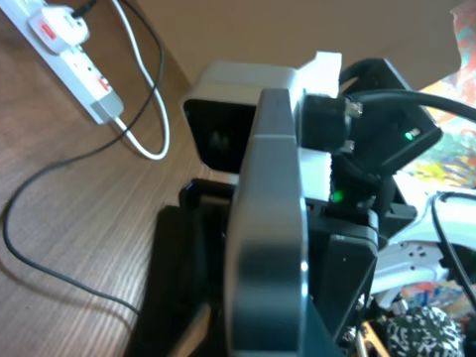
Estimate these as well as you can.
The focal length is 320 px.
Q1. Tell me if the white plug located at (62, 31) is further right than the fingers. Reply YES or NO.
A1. NO

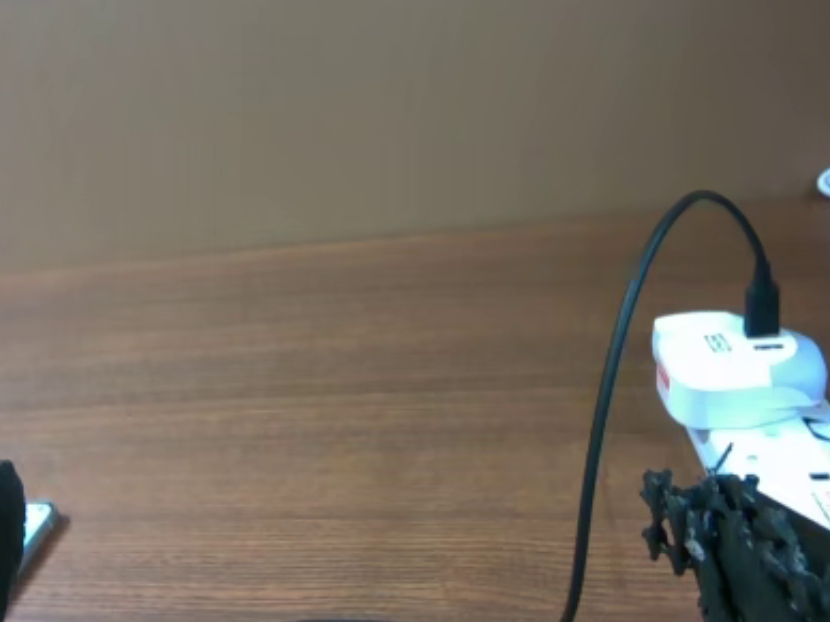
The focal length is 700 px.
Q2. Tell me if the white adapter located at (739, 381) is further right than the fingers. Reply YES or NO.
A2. YES

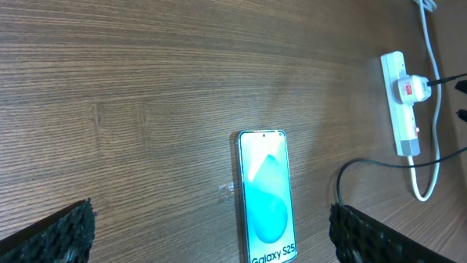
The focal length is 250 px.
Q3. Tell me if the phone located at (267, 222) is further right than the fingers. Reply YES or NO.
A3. YES

